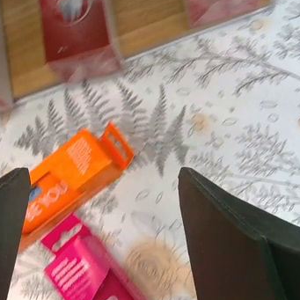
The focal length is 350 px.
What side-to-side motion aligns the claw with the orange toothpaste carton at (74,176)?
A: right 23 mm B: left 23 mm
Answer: B
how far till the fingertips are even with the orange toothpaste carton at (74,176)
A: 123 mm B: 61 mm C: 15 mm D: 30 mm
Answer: B
